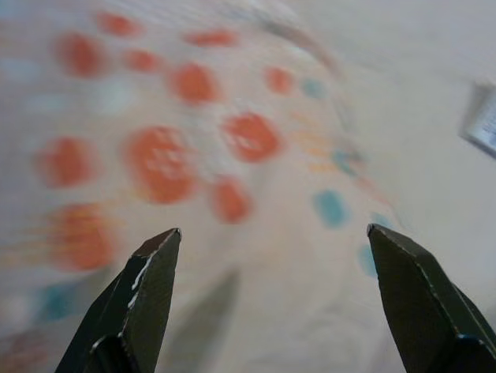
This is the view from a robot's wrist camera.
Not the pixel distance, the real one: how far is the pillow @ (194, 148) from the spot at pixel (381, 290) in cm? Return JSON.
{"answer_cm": 13.0}
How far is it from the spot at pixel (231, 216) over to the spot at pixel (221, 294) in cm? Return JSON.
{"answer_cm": 4.3}
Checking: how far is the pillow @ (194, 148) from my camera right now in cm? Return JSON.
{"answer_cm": 19.2}
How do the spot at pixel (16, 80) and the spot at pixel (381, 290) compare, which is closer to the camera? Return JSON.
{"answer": "spot at pixel (381, 290)"}
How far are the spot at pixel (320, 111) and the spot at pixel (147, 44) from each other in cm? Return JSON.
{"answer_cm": 13.3}
